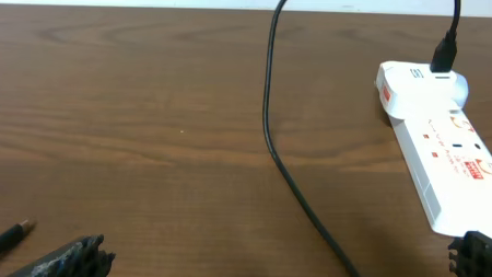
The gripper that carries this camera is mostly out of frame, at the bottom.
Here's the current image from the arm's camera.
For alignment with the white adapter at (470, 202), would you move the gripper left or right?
Right
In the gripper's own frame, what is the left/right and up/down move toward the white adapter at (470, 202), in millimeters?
Right: 131 millimeters, then down: 64 millimeters
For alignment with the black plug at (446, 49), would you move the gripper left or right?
Right
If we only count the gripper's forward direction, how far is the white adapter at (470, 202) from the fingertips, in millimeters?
About 126 millimeters
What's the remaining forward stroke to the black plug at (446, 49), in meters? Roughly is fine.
About 0.23 meters
